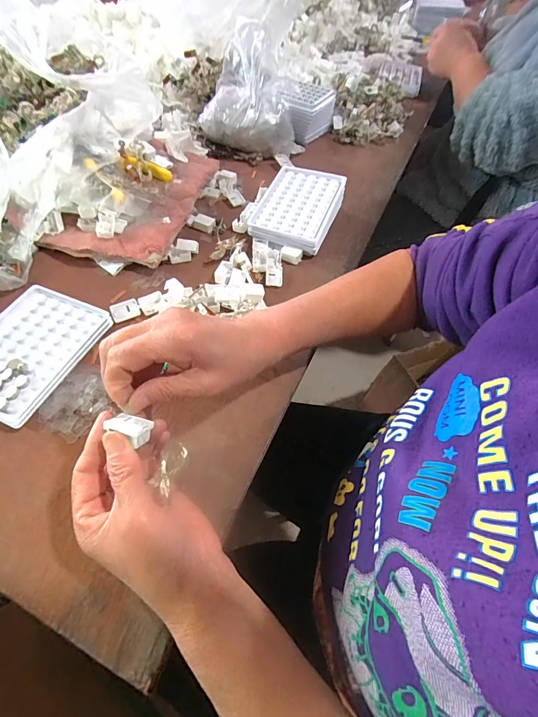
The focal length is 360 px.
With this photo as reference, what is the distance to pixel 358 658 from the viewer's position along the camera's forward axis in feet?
0.765

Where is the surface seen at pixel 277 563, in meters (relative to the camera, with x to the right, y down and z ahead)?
(0.010, 0.263, 0.474)

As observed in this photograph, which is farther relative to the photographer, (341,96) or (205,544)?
(341,96)

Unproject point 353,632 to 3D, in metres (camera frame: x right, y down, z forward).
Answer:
(0.054, 0.176, 0.240)

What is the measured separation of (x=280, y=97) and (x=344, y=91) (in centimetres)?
15.7

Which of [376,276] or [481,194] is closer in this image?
[376,276]

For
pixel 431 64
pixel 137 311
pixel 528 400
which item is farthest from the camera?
pixel 431 64

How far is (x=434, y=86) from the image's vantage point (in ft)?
2.566

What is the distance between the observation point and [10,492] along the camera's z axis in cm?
27.8

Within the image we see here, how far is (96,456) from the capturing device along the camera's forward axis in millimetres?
234

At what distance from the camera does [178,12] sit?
67.1 centimetres

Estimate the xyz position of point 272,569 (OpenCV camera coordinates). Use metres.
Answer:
(0.003, 0.267, 0.470)

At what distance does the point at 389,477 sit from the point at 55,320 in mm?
334

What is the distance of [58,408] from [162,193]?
285 mm

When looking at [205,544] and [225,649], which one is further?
[205,544]

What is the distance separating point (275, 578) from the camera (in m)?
0.463

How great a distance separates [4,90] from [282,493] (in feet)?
2.297

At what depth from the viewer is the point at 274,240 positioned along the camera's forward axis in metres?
0.455

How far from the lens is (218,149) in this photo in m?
0.580

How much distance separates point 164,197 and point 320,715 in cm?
49.2

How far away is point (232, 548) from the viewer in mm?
474

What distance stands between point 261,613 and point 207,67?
0.790 metres

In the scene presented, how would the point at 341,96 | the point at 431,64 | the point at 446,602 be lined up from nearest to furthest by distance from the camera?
the point at 446,602
the point at 341,96
the point at 431,64
